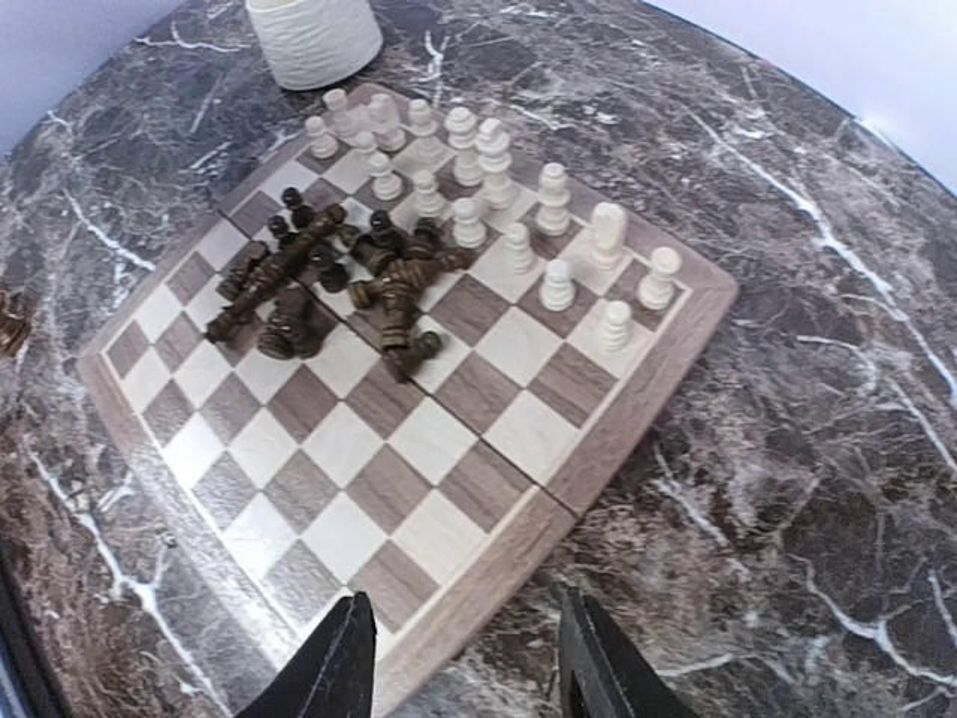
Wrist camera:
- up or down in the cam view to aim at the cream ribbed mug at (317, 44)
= up
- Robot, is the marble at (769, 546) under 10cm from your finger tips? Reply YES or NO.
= NO
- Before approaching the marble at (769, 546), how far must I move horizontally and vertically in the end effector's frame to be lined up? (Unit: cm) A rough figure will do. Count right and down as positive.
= (14, 8)
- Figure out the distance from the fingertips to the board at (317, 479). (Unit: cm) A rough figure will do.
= 15
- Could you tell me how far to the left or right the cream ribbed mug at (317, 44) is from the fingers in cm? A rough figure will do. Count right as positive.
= -12
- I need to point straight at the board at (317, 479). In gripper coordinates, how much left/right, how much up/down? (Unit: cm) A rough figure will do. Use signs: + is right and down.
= (-7, 6)
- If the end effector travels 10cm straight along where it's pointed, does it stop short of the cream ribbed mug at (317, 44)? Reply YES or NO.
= YES
